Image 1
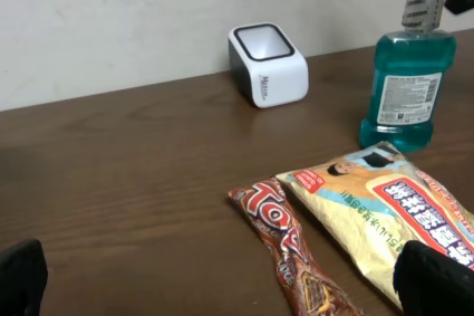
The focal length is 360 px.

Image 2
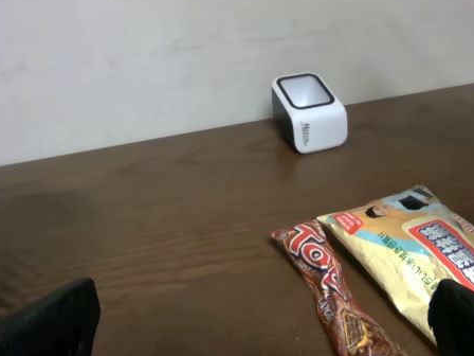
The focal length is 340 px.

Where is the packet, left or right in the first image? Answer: right
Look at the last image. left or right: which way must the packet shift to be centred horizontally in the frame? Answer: left
